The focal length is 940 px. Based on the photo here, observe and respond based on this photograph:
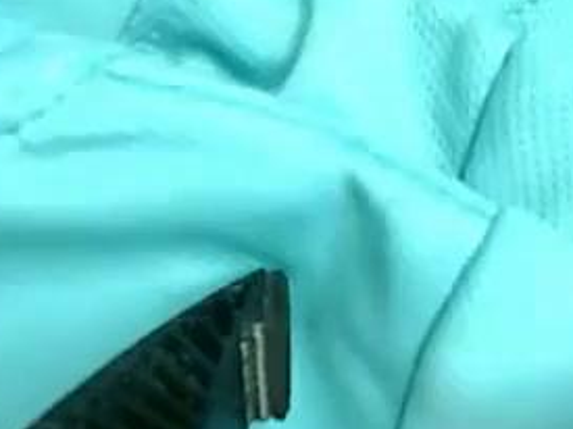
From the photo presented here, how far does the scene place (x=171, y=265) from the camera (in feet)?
0.45

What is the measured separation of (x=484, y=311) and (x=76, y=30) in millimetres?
69

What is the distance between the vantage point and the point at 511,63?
5.22 inches

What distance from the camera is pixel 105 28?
0.13 meters

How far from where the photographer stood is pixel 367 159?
0.432 feet

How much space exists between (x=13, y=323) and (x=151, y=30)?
0.05 m

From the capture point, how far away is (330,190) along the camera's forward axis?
0.13 metres

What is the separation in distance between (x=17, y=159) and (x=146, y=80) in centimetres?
2.1

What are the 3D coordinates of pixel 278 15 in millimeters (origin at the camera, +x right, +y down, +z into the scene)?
(-1, -28, 132)

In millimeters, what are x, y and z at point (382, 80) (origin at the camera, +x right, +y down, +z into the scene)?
(14, -19, 133)

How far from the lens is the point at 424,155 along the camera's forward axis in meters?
0.14

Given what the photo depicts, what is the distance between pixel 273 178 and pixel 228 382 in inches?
1.21

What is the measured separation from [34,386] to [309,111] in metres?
0.06

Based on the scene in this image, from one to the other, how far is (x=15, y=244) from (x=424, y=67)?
6.3cm

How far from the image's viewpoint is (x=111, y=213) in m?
0.13

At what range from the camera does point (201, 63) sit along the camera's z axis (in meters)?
0.13

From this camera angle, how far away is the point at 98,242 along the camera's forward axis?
0.444 ft

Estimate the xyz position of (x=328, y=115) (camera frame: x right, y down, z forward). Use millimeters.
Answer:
(6, -14, 133)
